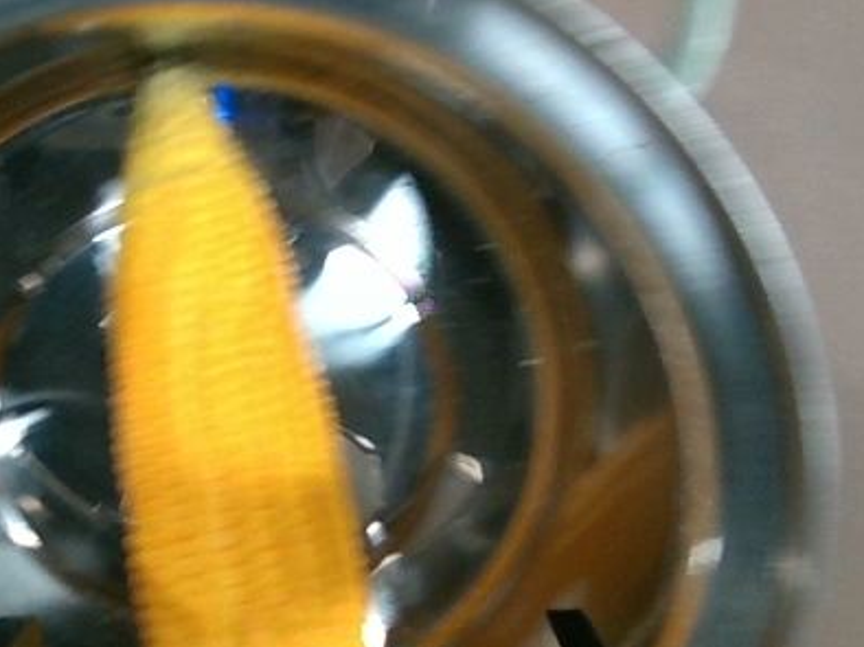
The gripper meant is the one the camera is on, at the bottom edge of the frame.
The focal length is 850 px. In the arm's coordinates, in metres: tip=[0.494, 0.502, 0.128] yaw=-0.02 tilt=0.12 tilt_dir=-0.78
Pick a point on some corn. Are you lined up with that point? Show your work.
Corn: at (229, 444)
Going straight down, the gripper lands at: (290, 545)
Error right in the picture ≈ -0.013 m
Error up in the picture ≈ 0.024 m
Picture right, in the arm's axes = (cos(yaw), sin(yaw)) = (cos(-0.02), sin(-0.02)) = (1.000, -0.020)
Picture up, in the arm's axes = (-sin(yaw), cos(yaw)) = (0.020, 1.000)
Move = error right * picture right + error up * picture up = -0.013 * (1.000, -0.020) + 0.024 * (0.020, 1.000) = (-0.013, 0.024) m
New position = tip + move = (0.494, 0.502) + (-0.013, 0.024) = (0.481, 0.526) m
Distance to move = sqrt((-0.013)^2 + 0.024^2) = 0.027 m
Lined up (within 0.02 m)? 0.027 >= 0.02, so no
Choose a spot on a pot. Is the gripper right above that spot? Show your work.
Pot: at (700, 288)
Going straight down, the gripper lands at: (290, 545)
Error right in the picture ≈ 0.078 m
Error up in the picture ≈ 0.064 m
Picture right, in the arm's axes = (cos(yaw), sin(yaw)) = (cos(-0.02), sin(-0.02)) = (1.000, -0.020)
Picture up, in the arm's axes = (-sin(yaw), cos(yaw)) = (0.020, 1.000)
Move = error right * picture right + error up * picture up = 0.078 * (1.000, -0.020) + 0.064 * (0.020, 1.000) = (0.079, 0.062) m
New position = tip + move = (0.494, 0.502) + (0.079, 0.062) = (0.573, 0.564) m
Distance to move = sqrt(0.079^2 + 0.062^2) = 0.100 m
Lined up (within 0.02 m)? 0.100 >= 0.02, so no
